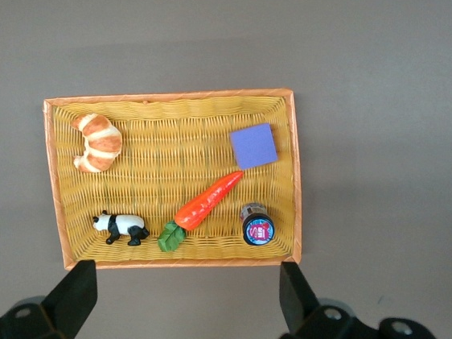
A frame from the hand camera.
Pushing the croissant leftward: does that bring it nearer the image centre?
no
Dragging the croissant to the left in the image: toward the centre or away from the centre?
away from the centre
